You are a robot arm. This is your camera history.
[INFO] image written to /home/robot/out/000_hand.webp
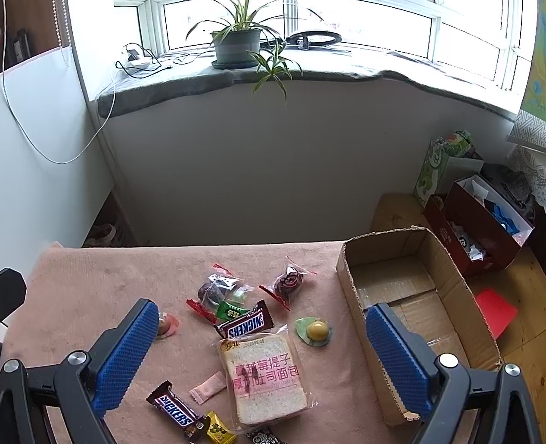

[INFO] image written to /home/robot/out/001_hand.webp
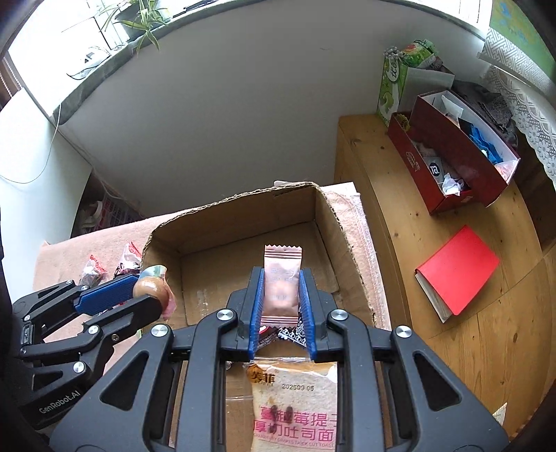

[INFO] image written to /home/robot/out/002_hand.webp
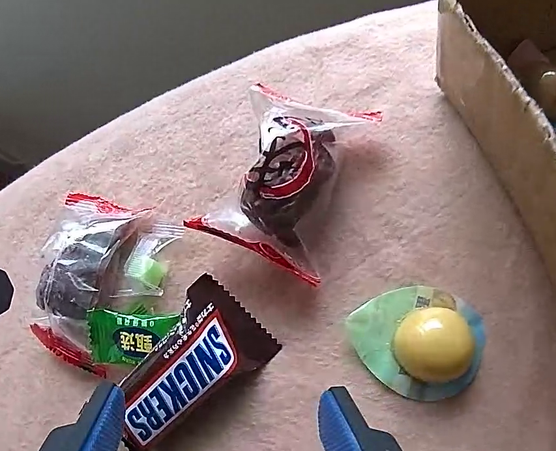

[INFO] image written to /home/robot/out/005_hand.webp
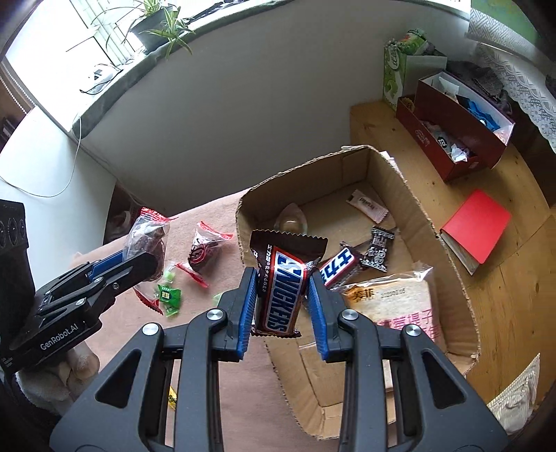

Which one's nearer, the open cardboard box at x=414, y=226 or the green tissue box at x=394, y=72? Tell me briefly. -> Should be the open cardboard box.
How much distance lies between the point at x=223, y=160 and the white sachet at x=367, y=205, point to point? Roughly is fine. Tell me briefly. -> Best guess: 68 cm.
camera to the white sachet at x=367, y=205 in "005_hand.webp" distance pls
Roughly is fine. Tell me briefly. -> It's roughly 24 cm from the lens.
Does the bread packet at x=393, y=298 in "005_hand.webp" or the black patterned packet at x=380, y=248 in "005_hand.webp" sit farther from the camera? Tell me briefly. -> The black patterned packet sits farther back.
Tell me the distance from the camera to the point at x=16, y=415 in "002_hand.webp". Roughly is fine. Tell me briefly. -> It's about 17 cm away.
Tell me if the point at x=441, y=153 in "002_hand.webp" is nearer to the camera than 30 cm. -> Yes.
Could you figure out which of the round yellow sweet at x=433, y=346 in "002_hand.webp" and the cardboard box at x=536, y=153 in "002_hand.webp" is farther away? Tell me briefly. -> I'd go with the round yellow sweet.
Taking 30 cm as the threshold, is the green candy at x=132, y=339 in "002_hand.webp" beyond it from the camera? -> No.
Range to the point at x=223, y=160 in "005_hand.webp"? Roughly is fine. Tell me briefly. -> Somewhere near 80 cm.
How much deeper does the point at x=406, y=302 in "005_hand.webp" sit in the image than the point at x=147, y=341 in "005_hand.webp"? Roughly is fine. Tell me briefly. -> My estimate is 9 cm.
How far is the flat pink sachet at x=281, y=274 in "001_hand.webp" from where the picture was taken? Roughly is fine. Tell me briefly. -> I'd estimate 12 cm.
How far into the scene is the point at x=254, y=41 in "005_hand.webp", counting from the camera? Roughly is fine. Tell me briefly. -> The depth is 43 cm.
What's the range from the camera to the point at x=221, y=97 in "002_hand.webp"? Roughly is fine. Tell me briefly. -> 20 cm from the camera.
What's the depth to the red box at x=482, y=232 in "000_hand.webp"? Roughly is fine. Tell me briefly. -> That's 63 cm.
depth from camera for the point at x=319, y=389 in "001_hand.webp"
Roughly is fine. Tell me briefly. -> It's roughly 11 cm from the lens.
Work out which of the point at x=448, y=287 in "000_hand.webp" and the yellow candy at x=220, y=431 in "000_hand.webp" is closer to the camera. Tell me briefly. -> The yellow candy at x=220, y=431 in "000_hand.webp".
